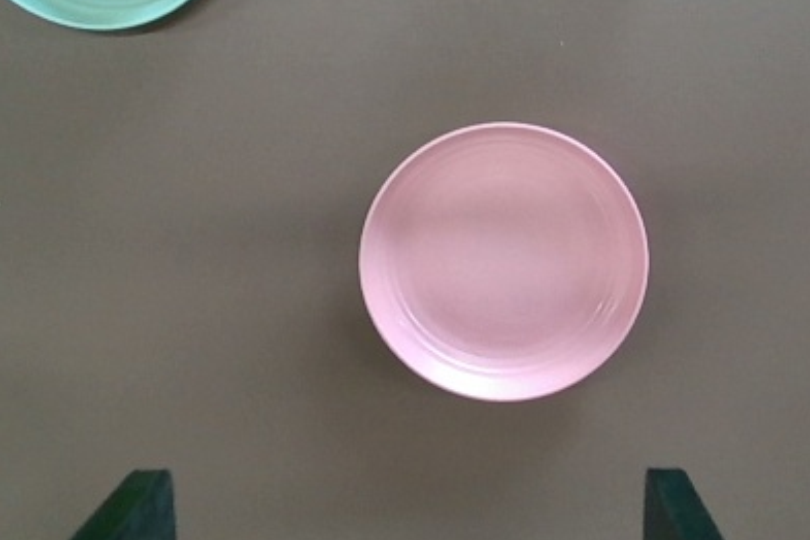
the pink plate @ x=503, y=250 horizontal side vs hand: Right
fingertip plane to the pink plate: 40.4 cm
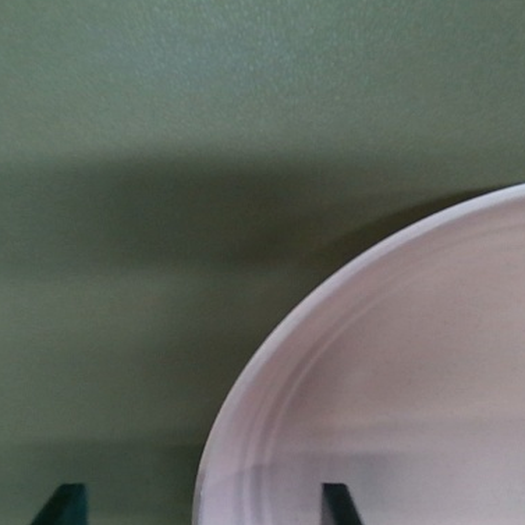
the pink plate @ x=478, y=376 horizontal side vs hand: Right
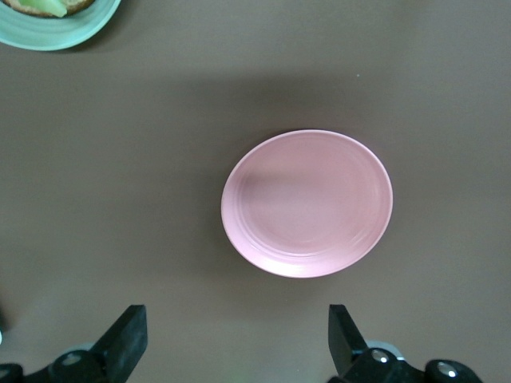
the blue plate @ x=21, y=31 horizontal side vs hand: Left
